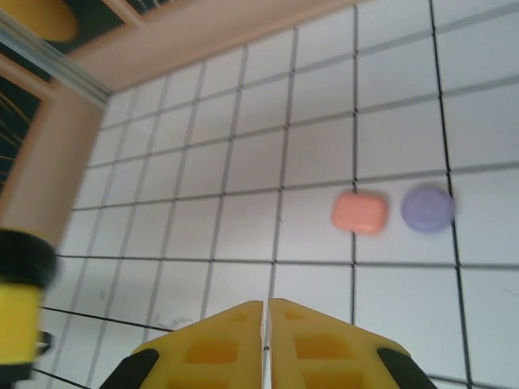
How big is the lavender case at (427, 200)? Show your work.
Physical size ≈ 5.0 cm
Opposite edges: (427, 184), (427, 232)
Apparent size = 232 - 184 = 48 px
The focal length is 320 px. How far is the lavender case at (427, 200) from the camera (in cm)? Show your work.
Depth = focal length × physical size / apparent size = 320 × 5.0 / 48 = 33.3 cm
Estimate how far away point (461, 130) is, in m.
0.349
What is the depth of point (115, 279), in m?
0.541
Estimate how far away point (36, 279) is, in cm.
13.7
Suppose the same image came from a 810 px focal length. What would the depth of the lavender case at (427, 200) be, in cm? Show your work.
Depth = focal length × physical size / apparent size = 810 × 5.0 / 48 = 84.4 cm
